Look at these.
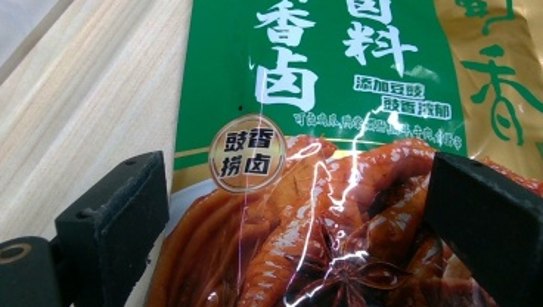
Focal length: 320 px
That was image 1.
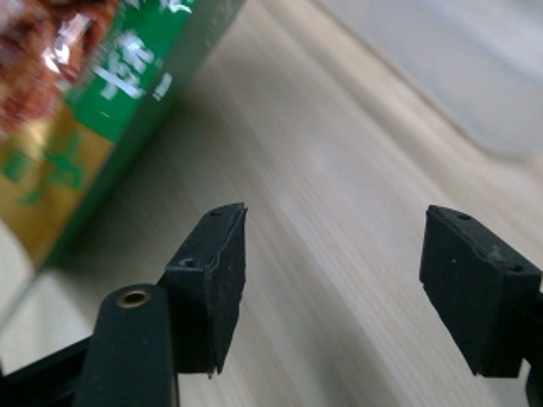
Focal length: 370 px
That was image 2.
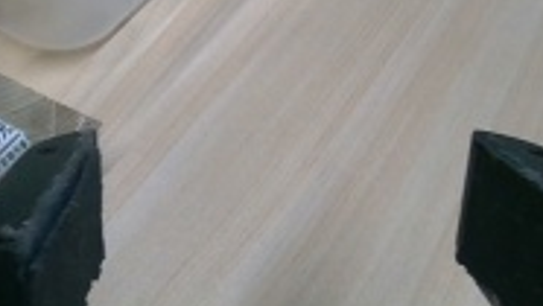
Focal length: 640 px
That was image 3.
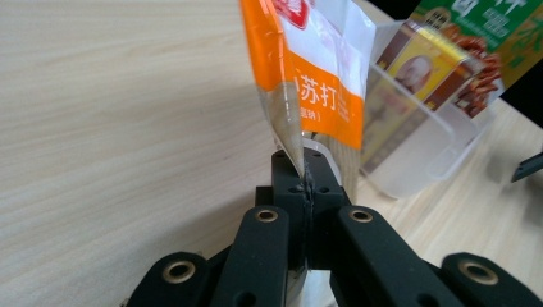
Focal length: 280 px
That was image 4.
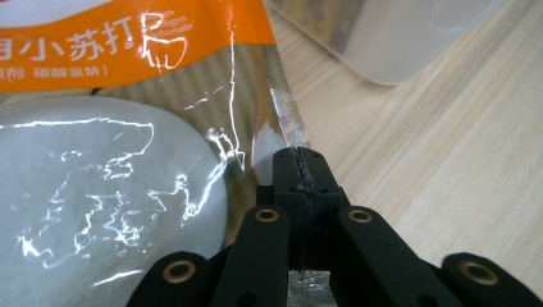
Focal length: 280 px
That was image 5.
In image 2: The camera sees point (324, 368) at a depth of 129 millimetres.
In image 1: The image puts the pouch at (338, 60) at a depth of 117 millimetres.
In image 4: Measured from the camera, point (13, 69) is 210 millimetres away.
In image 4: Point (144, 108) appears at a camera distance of 227 millimetres.
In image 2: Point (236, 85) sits 206 millimetres from the camera.
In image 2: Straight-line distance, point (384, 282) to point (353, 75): 119 millimetres.
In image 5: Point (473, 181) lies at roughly 140 millimetres from the camera.
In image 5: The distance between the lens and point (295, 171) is 89 millimetres.
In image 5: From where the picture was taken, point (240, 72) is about 112 millimetres away.
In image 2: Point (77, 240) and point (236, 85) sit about 111 millimetres from each other.
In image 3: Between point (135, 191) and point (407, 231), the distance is 80 millimetres.
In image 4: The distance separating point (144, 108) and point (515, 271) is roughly 362 millimetres.
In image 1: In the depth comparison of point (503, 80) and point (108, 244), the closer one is point (108, 244).
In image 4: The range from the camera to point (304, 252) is 85 millimetres.
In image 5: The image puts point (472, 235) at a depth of 130 millimetres.
